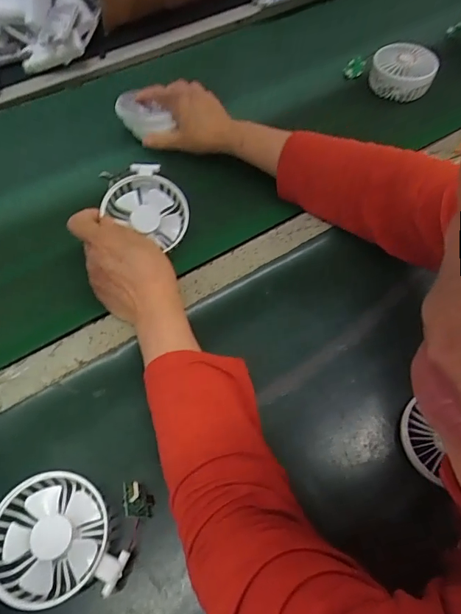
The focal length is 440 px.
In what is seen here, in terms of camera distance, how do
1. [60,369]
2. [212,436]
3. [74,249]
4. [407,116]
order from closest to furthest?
1. [212,436]
2. [60,369]
3. [74,249]
4. [407,116]

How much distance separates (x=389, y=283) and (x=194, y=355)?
22.5cm

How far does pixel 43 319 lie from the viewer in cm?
45.6

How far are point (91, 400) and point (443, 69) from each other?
2.042 ft

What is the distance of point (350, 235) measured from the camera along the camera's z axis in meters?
0.481

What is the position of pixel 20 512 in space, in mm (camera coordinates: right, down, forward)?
(-168, 165, 350)

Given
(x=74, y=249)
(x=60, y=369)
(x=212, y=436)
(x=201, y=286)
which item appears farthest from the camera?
(x=74, y=249)

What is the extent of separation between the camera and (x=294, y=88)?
610mm

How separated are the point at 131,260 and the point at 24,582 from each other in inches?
10.60

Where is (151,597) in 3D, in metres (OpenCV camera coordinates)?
(-0.062, 0.228, 0.342)

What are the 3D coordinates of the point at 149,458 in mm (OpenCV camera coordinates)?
(-73, 136, 392)

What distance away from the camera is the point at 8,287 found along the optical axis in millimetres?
478

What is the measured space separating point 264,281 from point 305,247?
0.065 meters

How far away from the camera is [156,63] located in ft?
2.240

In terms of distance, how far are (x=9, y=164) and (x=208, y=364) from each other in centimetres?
47.0

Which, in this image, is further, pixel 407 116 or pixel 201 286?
pixel 407 116

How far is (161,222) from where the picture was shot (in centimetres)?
47.0

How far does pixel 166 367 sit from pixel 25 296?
0.209 meters

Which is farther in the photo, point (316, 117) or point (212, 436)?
point (316, 117)

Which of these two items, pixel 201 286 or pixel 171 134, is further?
pixel 171 134

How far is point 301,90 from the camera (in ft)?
2.011

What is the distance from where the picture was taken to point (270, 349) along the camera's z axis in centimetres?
43.5

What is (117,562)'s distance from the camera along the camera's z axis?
1.062 ft
